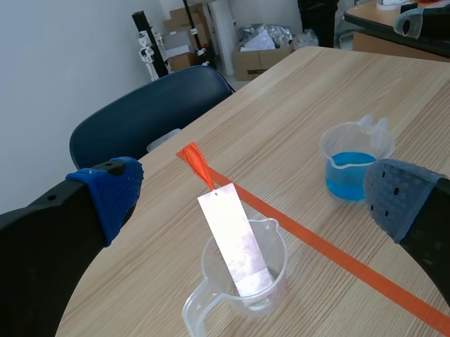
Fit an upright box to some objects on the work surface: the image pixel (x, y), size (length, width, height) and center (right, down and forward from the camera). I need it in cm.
clear plastic measuring cup: [348, 149], [10.5, 8.8, 8.9], [19.2, -0.7, 40.8] cm

